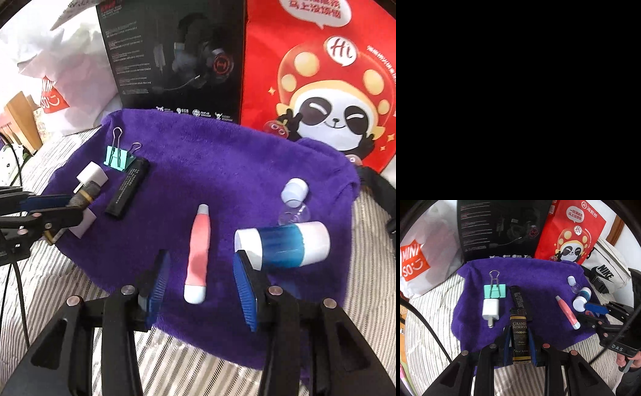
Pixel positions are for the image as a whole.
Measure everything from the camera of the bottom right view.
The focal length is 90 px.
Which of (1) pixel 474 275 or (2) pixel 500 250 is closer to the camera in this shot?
(1) pixel 474 275

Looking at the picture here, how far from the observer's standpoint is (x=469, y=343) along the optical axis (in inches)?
4.29

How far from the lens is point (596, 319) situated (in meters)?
0.110

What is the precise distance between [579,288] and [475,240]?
1.012 ft

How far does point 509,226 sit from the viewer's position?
0.155 meters

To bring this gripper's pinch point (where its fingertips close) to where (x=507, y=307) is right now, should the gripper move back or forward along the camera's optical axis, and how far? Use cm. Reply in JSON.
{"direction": "forward", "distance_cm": 4.4}

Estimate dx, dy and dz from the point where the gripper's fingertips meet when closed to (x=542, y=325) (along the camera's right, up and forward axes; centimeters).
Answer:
(4.4, -0.5, 3.7)

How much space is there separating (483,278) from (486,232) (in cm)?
11.1

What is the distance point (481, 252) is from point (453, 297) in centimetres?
13.0

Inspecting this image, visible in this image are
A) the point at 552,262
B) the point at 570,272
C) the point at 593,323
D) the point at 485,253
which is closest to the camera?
the point at 593,323

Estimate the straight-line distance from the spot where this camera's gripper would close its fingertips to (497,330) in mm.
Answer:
41

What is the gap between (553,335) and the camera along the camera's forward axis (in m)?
0.162

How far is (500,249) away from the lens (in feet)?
0.674

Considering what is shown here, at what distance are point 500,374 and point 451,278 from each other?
0.816 ft

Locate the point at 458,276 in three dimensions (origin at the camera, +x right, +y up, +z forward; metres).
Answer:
(-0.158, 0.073, 0.198)

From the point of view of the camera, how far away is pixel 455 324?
0.371ft

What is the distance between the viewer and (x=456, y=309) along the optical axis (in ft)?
0.413

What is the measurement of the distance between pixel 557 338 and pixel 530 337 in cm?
9.2

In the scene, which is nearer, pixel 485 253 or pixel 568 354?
pixel 568 354

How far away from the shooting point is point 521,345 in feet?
0.353

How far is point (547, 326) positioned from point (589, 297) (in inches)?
5.64

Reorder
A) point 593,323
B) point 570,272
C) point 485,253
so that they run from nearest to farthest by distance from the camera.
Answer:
1. point 593,323
2. point 485,253
3. point 570,272

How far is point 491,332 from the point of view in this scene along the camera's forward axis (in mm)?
144

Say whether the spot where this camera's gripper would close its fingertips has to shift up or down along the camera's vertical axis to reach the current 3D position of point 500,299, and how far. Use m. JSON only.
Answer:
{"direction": "up", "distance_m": 0.045}

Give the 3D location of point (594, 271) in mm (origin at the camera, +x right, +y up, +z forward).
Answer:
(331, 148, 287)

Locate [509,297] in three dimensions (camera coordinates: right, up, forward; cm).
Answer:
(-1.9, 1.5, 18.5)

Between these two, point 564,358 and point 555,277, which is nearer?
point 564,358
